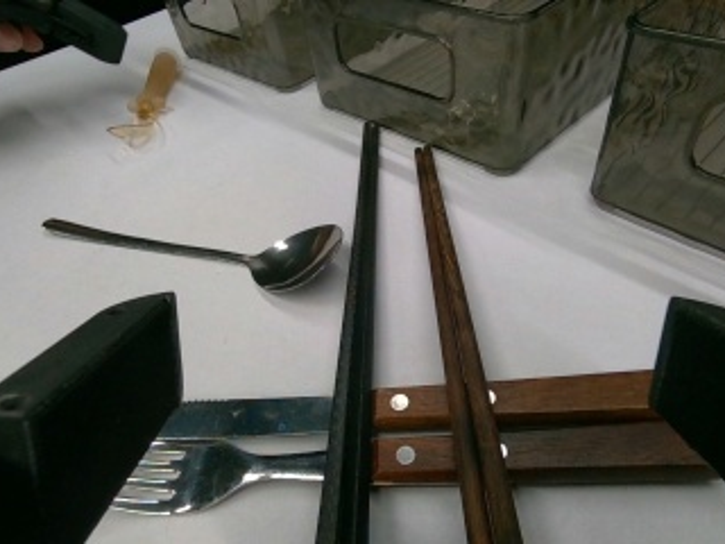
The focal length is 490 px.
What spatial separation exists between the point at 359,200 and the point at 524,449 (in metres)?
0.14

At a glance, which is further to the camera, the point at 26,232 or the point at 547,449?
the point at 26,232

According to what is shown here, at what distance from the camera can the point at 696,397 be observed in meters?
0.08

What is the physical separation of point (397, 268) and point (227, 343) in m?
0.08

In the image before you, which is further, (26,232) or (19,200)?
(19,200)

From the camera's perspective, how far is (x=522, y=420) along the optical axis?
0.495 ft

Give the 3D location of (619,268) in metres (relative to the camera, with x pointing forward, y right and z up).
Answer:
(0.196, 0.103, 0.001)

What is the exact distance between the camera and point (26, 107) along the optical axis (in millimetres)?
406

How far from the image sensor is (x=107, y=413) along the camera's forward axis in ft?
0.22

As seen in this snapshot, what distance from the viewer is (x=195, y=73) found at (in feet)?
1.31

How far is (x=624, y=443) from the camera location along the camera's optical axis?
13.9 cm

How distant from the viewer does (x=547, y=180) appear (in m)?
0.24

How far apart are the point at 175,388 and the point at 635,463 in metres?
0.12

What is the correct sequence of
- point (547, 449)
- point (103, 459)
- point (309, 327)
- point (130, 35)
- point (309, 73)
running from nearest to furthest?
point (103, 459), point (547, 449), point (309, 327), point (309, 73), point (130, 35)

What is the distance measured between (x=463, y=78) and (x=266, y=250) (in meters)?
0.12

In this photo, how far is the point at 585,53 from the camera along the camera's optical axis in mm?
239

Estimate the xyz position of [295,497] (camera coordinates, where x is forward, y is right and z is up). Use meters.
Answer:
(0.150, -0.020, -0.069)

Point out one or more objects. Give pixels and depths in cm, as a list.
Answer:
- knife (540,400): 15.1 cm
- metal spoon (297,257): 21.0 cm
- black chopstick (361,273): 20.7 cm
- brown chopstick (440,273): 19.4 cm
- fork (177,470): 15.7 cm
